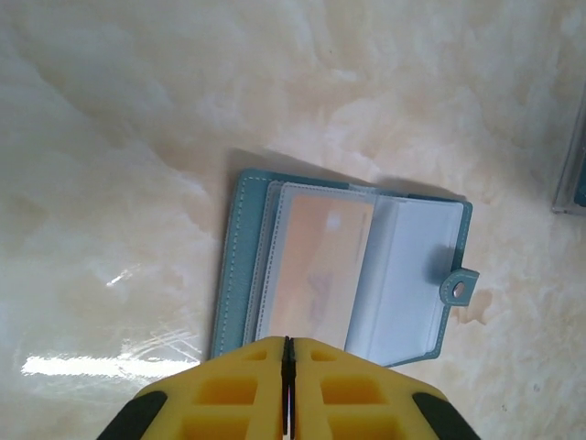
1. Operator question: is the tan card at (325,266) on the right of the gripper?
yes
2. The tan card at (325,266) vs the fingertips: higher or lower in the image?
higher
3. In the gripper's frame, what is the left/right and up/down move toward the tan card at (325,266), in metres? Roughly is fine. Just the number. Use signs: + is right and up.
[0.02, -0.02]
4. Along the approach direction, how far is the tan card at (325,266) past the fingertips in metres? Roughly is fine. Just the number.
0.07
